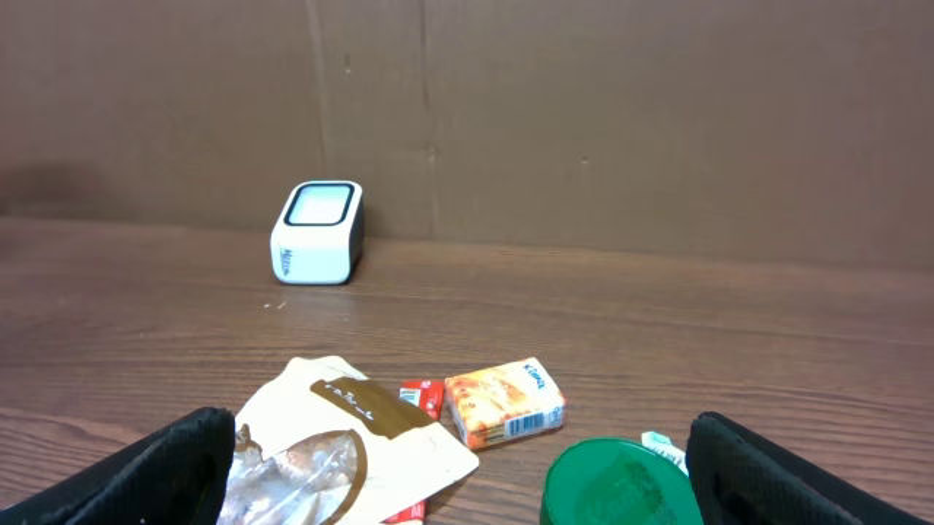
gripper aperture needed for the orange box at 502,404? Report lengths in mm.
It measures about 77 millimeters.
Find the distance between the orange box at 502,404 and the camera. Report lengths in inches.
12.8 inches or so.
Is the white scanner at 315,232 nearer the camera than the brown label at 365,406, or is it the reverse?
The brown label.
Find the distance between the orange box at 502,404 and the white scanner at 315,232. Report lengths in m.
Approximately 0.305 meters.
